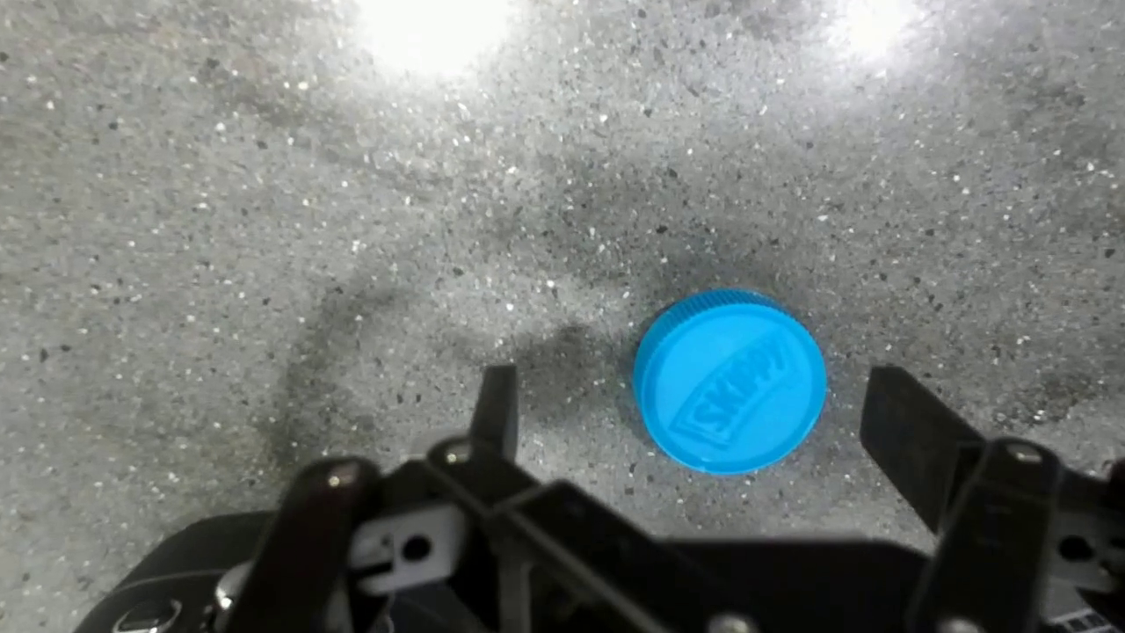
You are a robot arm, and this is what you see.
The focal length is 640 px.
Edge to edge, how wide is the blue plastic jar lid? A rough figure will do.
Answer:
about 7 centimeters
